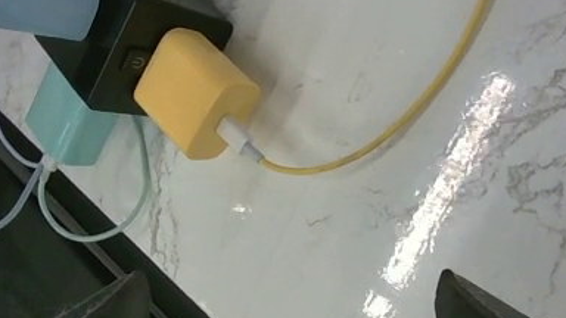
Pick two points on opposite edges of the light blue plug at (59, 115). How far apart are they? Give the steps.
True span: about 4.1 cm
Opposite edges: (35, 97), (101, 149)
Span in pixels = sqrt((101 - 35)^2 + (149 - 97)^2) = 84 px
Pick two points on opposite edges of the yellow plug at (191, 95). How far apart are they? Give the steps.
True span: about 4.2 cm
Opposite edges: (161, 127), (227, 58)
Span in pixels = sqrt((227 - 161)^2 + (127 - 58)^2) = 95 px
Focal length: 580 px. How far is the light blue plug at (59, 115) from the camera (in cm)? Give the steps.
Depth = focal length * true span / span in pixels = 580 * 4.1 / 84 = 28.3 cm
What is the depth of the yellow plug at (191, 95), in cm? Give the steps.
Depth = focal length * true span / span in pixels = 580 * 4.2 / 95 = 25.6 cm
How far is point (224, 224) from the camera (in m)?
0.288
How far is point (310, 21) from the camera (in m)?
0.254
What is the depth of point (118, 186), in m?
0.336
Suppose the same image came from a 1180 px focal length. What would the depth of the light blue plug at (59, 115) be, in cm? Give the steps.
Depth = focal length * true span / span in pixels = 1180 * 4.1 / 84 = 57.6 cm
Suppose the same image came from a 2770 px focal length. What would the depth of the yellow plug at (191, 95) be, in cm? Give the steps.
Depth = focal length * true span / span in pixels = 2770 * 4.2 / 95 = 122.5 cm
